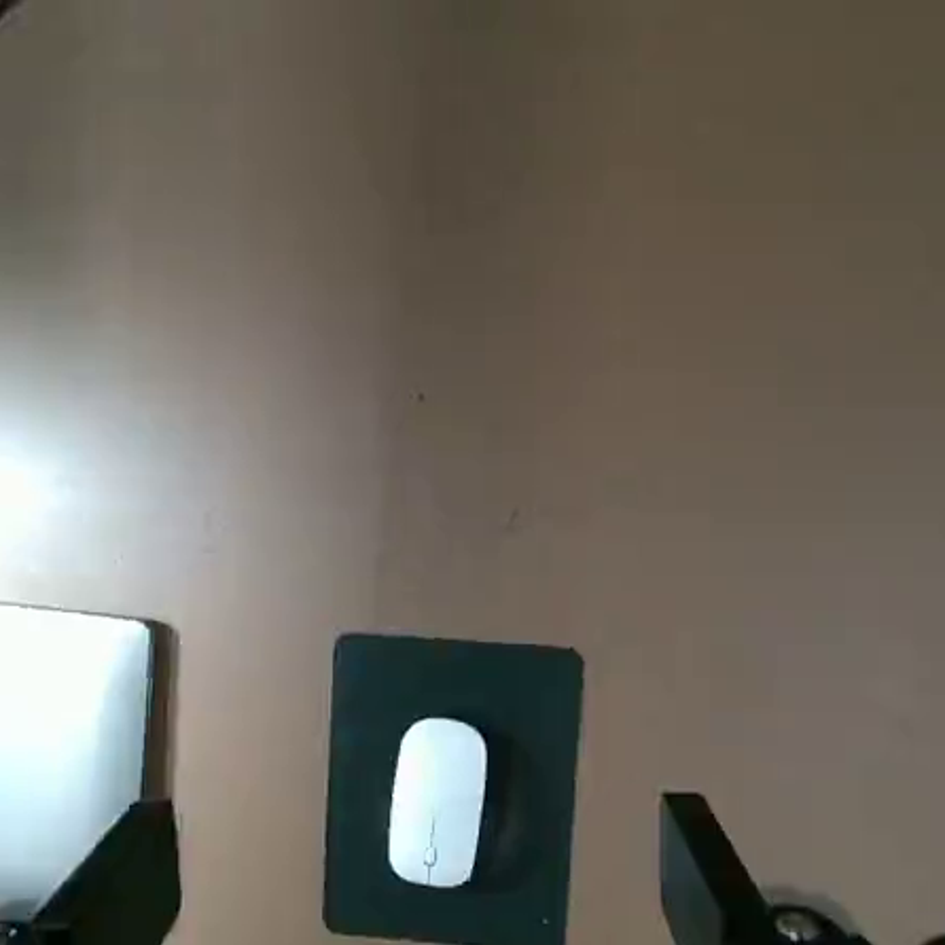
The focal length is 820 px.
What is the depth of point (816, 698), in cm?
52.7
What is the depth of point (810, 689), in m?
0.527
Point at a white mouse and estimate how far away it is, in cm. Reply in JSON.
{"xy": [441, 757], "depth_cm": 52.7}
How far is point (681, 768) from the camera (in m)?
0.537
